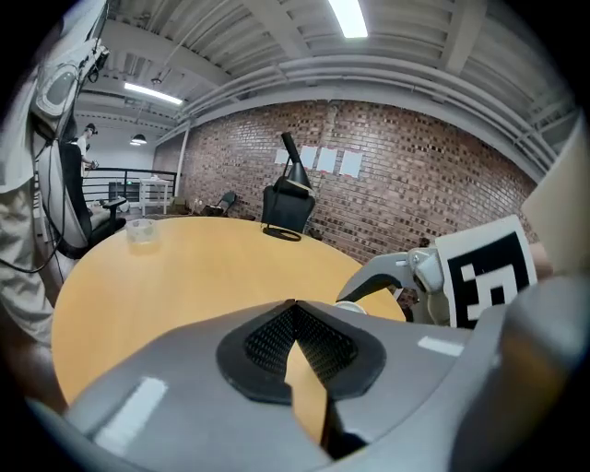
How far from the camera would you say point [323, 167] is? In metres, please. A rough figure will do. 1.64 metres
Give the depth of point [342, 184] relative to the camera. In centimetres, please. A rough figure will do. 157 centimetres
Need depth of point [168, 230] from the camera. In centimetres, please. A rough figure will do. 43 centimetres
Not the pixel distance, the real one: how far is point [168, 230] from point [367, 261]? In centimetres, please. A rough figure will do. 180 centimetres
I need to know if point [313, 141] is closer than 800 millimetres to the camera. no
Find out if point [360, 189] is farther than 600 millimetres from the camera yes
